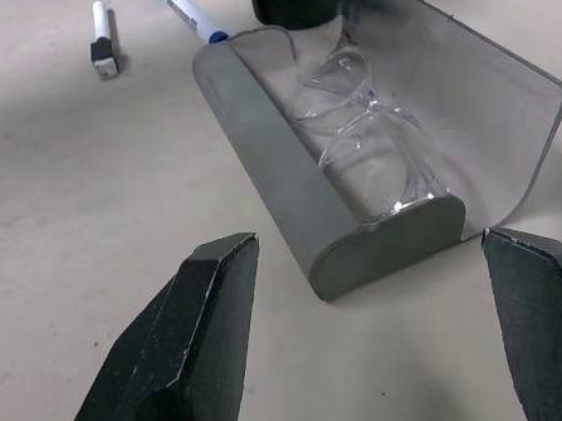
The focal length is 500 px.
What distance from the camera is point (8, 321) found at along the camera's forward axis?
0.170m

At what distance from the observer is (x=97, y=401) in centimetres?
6.3

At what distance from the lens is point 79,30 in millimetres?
328

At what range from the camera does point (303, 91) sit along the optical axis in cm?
24.3

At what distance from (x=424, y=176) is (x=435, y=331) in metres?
0.067

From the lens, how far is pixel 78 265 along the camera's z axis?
18.3 cm

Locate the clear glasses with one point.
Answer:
[365,133]

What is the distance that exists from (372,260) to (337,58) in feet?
0.474

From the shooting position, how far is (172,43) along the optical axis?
30.1 centimetres

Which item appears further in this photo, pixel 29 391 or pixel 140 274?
pixel 140 274

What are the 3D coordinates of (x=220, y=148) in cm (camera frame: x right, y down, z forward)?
(-2.6, -2.7, 22.1)

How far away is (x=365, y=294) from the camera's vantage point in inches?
6.22

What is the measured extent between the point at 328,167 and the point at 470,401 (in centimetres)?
10.4

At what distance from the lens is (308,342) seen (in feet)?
0.491

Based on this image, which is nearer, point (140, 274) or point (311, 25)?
point (140, 274)

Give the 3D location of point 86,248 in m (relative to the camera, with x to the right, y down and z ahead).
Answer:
(-0.072, 0.014, 0.189)

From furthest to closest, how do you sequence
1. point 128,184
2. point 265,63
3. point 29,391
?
point 265,63, point 128,184, point 29,391

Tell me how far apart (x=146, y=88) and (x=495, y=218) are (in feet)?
0.614
